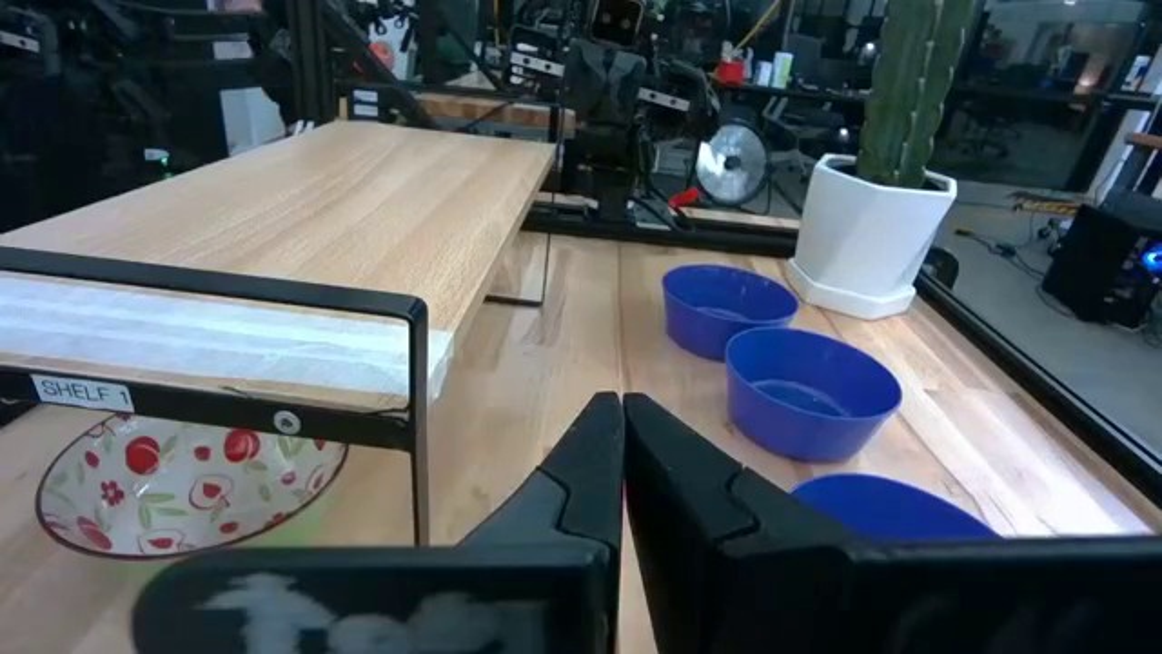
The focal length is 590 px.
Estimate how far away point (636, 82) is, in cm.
55.0
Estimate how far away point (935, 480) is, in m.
0.389
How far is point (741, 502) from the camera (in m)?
0.066
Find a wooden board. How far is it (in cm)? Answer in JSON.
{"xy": [369, 206], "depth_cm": 31.0}
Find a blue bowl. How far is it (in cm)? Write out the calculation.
Position in the image: (723, 300)
Opposite edges: (665, 312), (794, 312)
Span in pixels = 794 − 665 = 129 px
Physical span ≈ 11.5 cm
Distance = focal length × physical span ÷ span in pixels = 590 × 11.5 ÷ 129 = 52.6 cm
